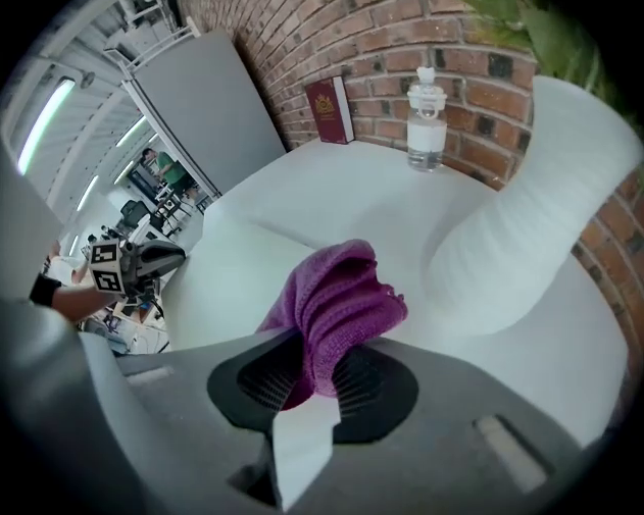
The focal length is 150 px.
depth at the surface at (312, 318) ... 8.6 cm.
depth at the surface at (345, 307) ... 7.9 cm.
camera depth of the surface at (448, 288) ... 16.1 cm.
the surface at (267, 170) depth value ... 52.2 cm.
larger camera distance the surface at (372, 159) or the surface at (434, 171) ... The surface at (372, 159).
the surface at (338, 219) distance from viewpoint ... 27.4 cm.
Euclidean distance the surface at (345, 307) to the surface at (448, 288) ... 16.7 cm.
